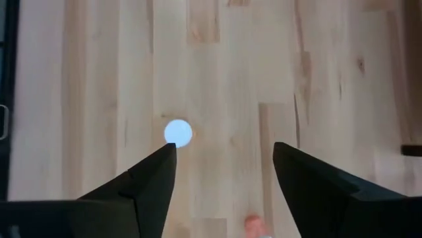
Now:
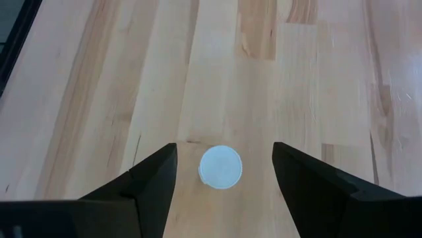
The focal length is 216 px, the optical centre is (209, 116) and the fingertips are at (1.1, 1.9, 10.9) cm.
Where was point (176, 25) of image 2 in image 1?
[137, 22]
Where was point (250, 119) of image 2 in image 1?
[205, 92]
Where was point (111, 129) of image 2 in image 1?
[104, 117]
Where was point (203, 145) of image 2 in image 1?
[173, 117]
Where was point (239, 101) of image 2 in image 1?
[195, 79]
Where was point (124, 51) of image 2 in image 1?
[100, 53]
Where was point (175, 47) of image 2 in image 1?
[140, 42]
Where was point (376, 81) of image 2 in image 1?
[299, 49]
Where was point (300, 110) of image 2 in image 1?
[241, 80]
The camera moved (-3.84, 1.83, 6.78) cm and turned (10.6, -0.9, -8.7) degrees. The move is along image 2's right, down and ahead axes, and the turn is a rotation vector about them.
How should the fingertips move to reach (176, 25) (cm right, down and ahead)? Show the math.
Same point in image 1: (137, 22)
Lens distortion: small
With the camera's turn undone = (137, 22) rotated by (-10.6, 0.9, 8.7) degrees = (156, 58)
Parallax in y = 58 − 25 = 33 px
Pixels from centre = 58 − 116 = -58 px
Depth = (focal length × move down − pixels from centre × move ahead) / parallax = (216 × 1.83 − (-58) × 6.78) / 33 = (395.28 − (-393.24)) / 33 = 788.52 / 33 = 23.9 cm
Right of the camera = (x − centre x) × depth / focal length = (176 − 209) × 23.9 / 216 = -3.7 cm
Down from the camera = (y − centre y) × depth / focal length = (25 − 116) × 23.9 / 216 = -10.1 cm
From the fingertips = (right, down, depth) − fingertips = (-3.7, -10.1, 23.9) − (1.1, 1.9, 10.9) = (-4.8, -12.0, 13.0) cm
Between the fingers? no
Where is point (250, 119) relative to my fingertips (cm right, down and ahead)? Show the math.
Same point in image 1: (205, 92)
Lens distortion: small
With the camera's turn undone = (205, 92) rotated by (-10.6, 0.9, 8.7) degrees = (209, 132)
Parallax in x = 209 − 250 = -41 px
Pixels from centre = 209 − 209 = 0 px
Depth = (focal length × move right − pixels from centre × move ahead) / parallax = (216 × (-3.84) − 0 × 6.78) / (-41) = (-829.44 − 0) / (-41) = -829.44 / (-41) = 20.2 cm
Right of the camera = (x − centre x) × depth / focal length = (250 − 209) × 20.2 / 216 = 3.8 cm
Down from the camera = (y − centre y) × depth / focal length = (119 − 116) × 20.2 / 216 = 0.3 cm
From the fingertips = (right, down, depth) − fingertips = (3.8, 0.3, 20.2) − (1.1, 1.9, 10.9) = (2.7, -1.6, 9.3) cm
Between the fingers? no
